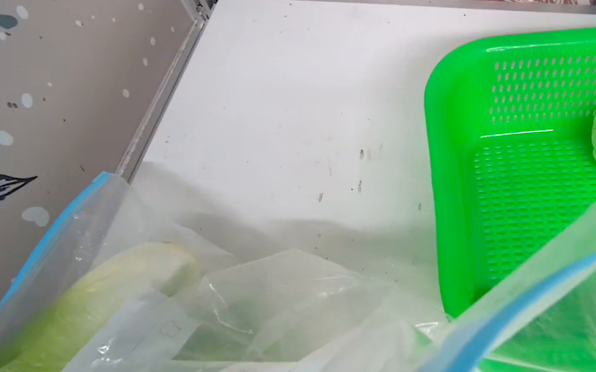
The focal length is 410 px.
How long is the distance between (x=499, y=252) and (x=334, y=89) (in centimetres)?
25.0

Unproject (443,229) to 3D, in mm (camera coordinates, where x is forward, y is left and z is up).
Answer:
(264, -99, -28)

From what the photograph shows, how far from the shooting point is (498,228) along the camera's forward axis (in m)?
0.344

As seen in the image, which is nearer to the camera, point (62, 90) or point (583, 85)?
point (583, 85)

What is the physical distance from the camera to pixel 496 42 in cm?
32.3

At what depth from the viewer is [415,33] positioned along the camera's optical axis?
0.481 meters

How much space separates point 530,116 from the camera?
36.4 cm

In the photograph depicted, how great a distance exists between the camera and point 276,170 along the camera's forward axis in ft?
1.448

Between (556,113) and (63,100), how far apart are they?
502 mm

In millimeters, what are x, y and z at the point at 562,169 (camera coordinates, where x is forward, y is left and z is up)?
(349, -256, 15)

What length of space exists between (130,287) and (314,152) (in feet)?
0.665

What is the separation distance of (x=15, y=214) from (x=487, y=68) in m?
0.454

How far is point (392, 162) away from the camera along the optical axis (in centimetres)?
40.9

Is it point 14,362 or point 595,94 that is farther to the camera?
point 595,94

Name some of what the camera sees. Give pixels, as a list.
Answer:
- green mesh basket (510, 98)

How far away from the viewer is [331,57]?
49.6 cm

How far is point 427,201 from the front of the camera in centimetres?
37.9

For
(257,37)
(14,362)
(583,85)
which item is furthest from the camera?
(257,37)
